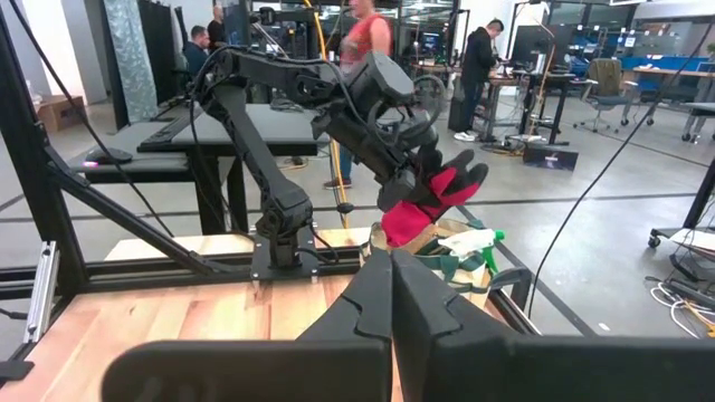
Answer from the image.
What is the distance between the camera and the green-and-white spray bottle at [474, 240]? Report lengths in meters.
0.53
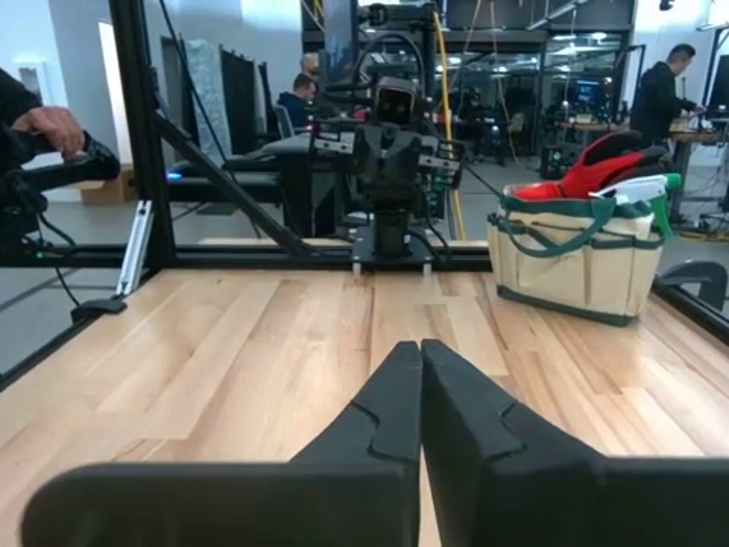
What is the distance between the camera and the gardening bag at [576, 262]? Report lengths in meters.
0.56
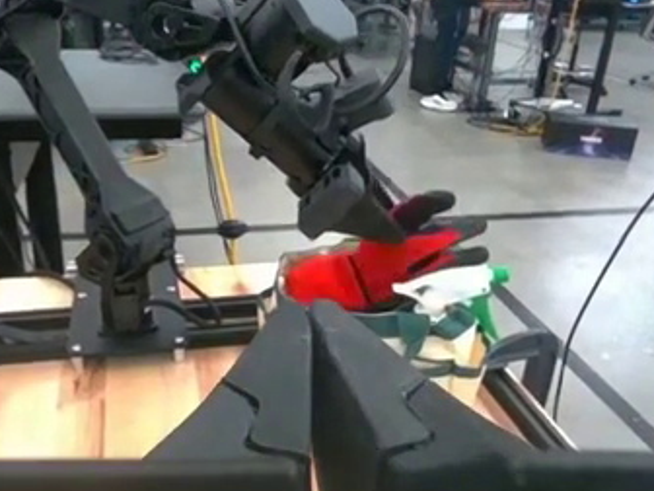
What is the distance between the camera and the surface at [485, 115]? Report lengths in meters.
4.96
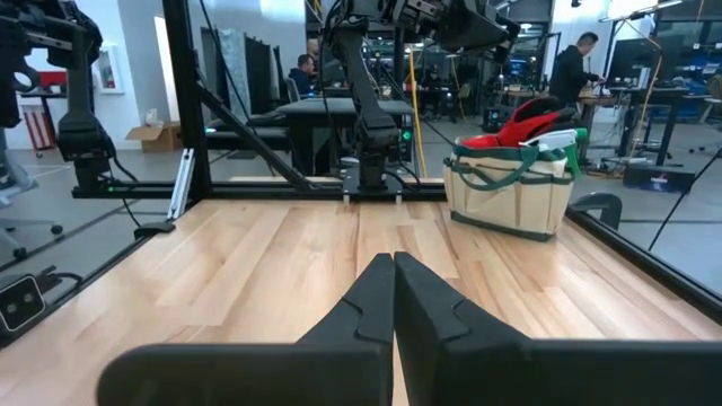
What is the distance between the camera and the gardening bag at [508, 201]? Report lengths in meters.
0.57
